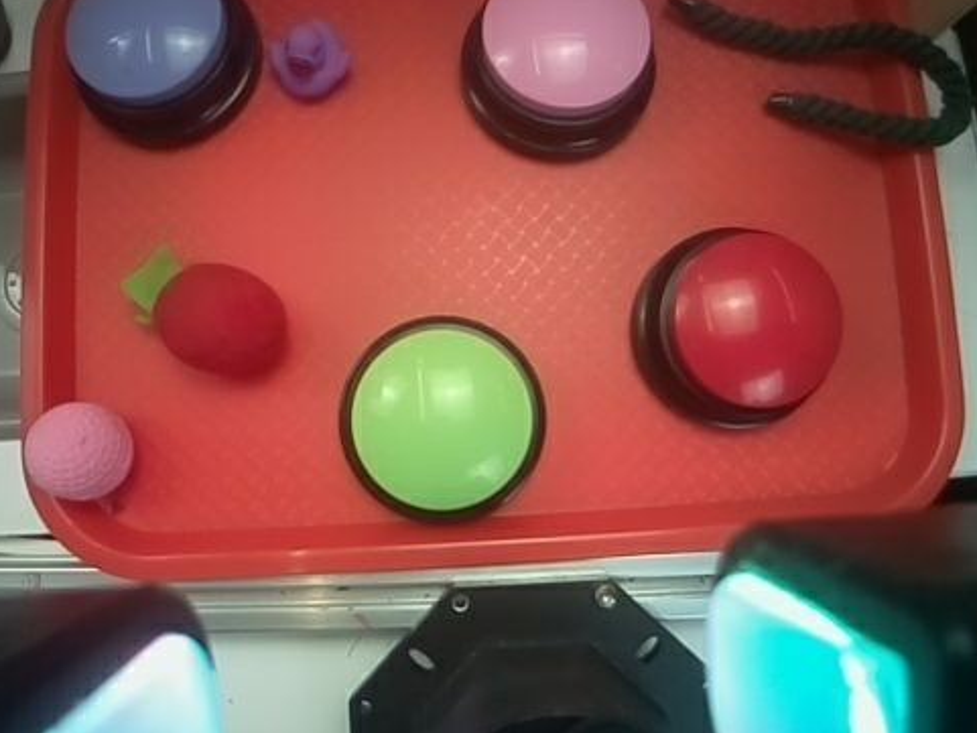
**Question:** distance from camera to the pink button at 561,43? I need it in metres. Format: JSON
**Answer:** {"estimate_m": 0.285}

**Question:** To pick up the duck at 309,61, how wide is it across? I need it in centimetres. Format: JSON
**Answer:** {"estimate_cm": 3.3}

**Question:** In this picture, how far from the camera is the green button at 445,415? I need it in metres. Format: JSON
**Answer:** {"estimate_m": 0.266}

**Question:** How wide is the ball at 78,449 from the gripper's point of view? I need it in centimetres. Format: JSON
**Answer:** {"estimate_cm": 4.1}

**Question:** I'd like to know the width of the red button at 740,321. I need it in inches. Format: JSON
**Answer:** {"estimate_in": 2.9}

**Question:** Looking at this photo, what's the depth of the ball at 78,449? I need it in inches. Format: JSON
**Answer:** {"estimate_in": 10.3}

